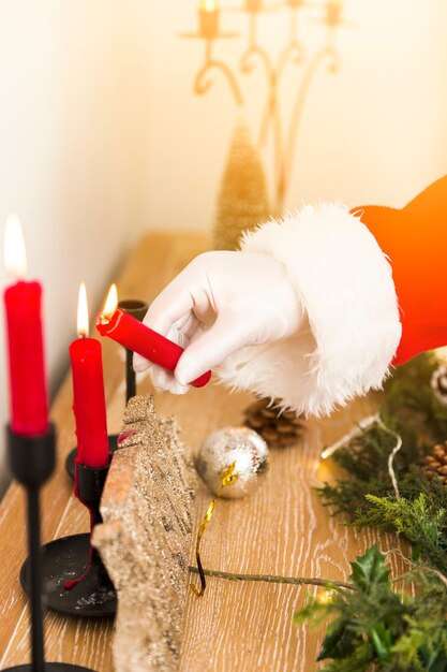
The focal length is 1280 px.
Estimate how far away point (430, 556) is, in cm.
94.9
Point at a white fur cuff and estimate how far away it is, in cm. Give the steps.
Location: (330, 309)
Endpoints: (309, 412), (341, 206)
Size in pixels = √((341 - 309)² + (412 - 206)²) = 208 px
Physical size ≈ 16.4 cm
Distance from the camera = focal length × physical size / size in pixels = 1280 × 16.4 / 208 = 100.9 cm
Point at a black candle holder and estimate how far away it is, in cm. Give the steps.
Location: (130, 378)
Endpoints: (74, 477), (143, 301)
Size in pixels = √((143 - 74)² + (477 - 301)²) = 189 px
Physical size ≈ 16.1 cm
Distance from the camera = focal length × physical size / size in pixels = 1280 × 16.1 / 189 = 109.0 cm
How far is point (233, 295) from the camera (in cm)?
97.1
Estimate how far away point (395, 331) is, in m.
1.02
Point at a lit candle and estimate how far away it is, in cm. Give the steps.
Location: (89, 393)
Endpoints: (80, 286), (93, 466)
Size in pixels = √((93 - 80)² + (466 - 286)²) = 180 px
Physical size ≈ 12.0 cm
Distance from the camera = focal length × physical size / size in pixels = 1280 × 12.0 / 180 = 85.3 cm
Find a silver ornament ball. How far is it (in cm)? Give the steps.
Location: (237, 454)
Endpoints: (197, 471), (268, 450)
Size in pixels = √((268 - 197)² + (471 - 450)²) = 74 px
Physical size ≈ 6.1 cm
Distance from the camera = focal length × physical size / size in pixels = 1280 × 6.1 / 74 = 105.5 cm
